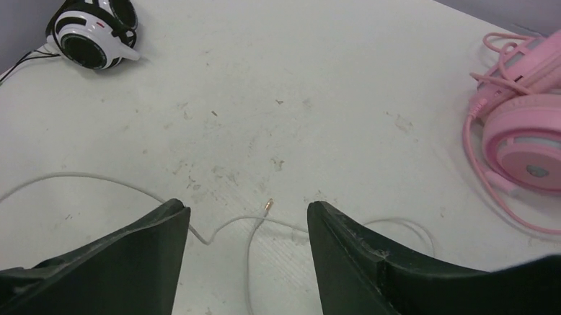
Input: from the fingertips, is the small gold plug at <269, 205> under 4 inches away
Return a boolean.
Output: False
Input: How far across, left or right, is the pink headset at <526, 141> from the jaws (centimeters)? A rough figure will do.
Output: right by 24
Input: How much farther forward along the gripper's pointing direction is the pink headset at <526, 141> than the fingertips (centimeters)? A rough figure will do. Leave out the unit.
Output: 11
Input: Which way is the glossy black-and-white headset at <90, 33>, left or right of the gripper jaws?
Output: left
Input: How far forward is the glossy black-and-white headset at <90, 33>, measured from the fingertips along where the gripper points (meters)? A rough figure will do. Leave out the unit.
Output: 0.36
